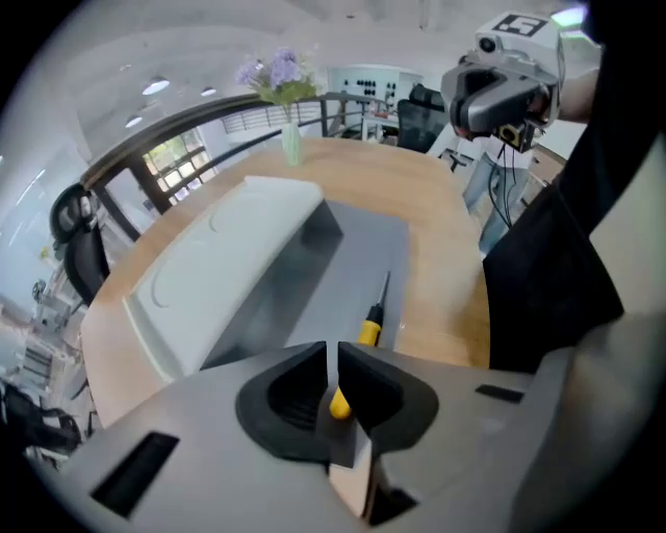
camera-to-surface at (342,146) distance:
0.548 m
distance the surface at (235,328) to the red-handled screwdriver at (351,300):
not in view
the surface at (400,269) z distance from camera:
0.158 m
